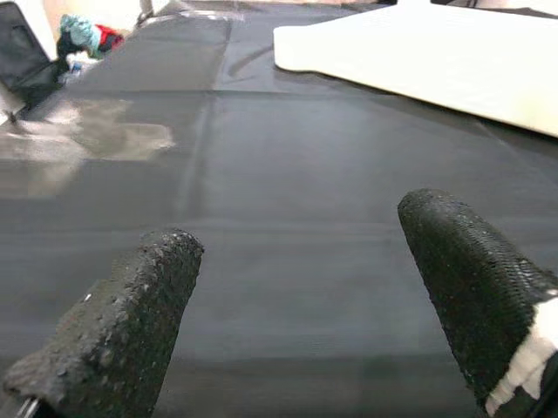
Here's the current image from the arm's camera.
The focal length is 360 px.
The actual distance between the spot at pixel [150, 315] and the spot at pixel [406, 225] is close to 7.1 cm.
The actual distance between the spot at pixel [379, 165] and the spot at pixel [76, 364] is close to 24.1 cm.
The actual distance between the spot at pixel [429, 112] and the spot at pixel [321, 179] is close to 16.5 cm.
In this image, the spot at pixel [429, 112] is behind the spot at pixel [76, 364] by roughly 28.6 cm.
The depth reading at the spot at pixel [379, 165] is 26.4 cm.
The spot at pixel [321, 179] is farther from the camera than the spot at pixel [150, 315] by 17.8 cm.
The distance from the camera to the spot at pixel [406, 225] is 10.1 cm.
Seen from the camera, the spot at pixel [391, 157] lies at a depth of 27.4 cm.
